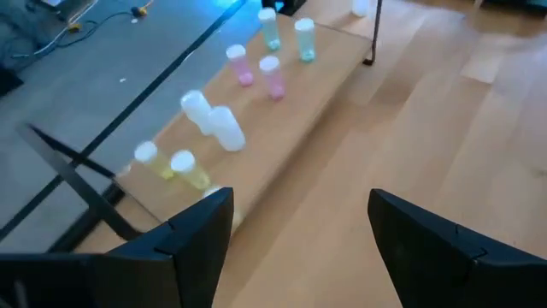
which one is more distant the spot at [139, 116] or the spot at [445, 109]

the spot at [139, 116]

Which of these two is further from the camera: the spot at [108, 140], the spot at [321, 45]?

the spot at [108, 140]

Tell me the distance from the viewpoint to the spot at [431, 68]. Answer in inches. Round it.

18 in

